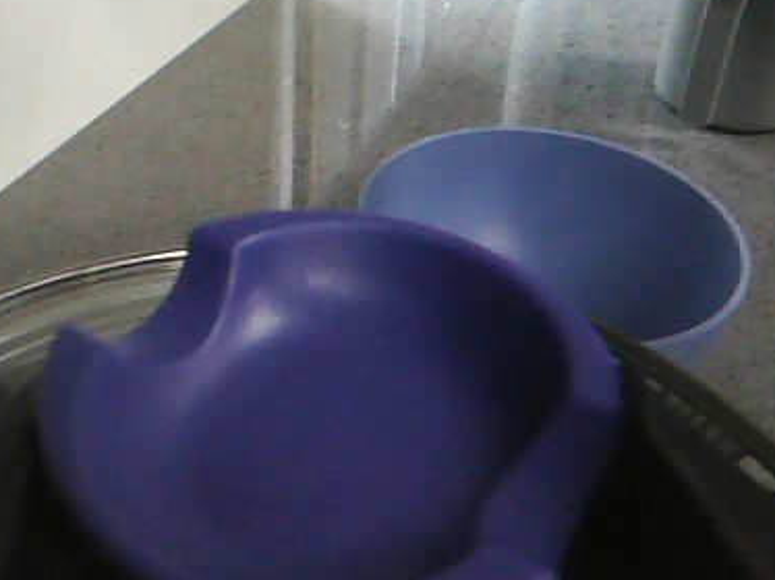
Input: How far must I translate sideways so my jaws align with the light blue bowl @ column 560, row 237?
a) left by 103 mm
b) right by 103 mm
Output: b) right by 103 mm
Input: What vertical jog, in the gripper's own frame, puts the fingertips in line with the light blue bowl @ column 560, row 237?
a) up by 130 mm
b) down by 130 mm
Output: b) down by 130 mm
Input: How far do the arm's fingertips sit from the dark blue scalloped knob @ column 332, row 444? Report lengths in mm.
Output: 14 mm
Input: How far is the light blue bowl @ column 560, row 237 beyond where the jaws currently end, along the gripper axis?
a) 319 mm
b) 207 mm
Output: a) 319 mm
